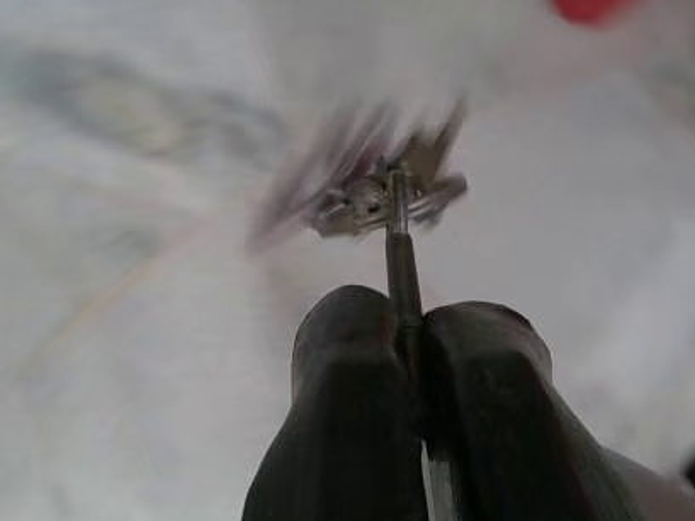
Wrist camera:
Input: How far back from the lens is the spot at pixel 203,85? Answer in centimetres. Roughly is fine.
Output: 66cm
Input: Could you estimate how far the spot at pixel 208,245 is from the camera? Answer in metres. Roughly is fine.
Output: 0.64m
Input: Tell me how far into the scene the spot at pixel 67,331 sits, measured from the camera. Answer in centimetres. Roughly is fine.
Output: 64cm
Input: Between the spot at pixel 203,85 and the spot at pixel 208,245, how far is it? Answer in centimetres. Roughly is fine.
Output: 15cm
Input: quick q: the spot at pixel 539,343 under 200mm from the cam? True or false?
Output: true
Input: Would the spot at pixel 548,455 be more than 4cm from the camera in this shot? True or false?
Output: true
